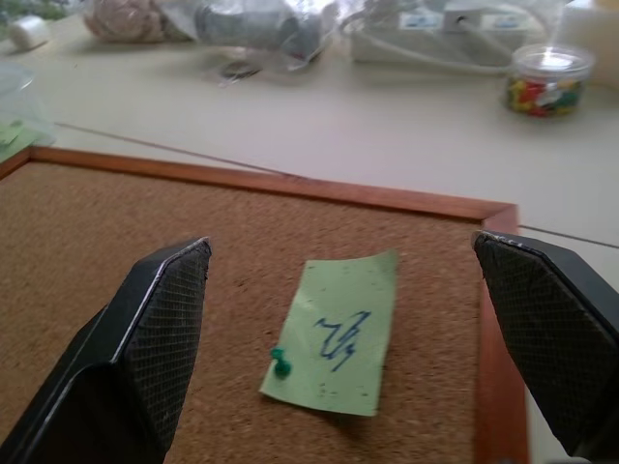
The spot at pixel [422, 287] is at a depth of 18.7 cm.
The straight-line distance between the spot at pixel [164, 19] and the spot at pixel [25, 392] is 50.4 cm.
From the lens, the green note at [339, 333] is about 17.3 cm away.
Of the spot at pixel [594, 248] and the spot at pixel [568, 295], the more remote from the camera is the spot at pixel [594, 248].
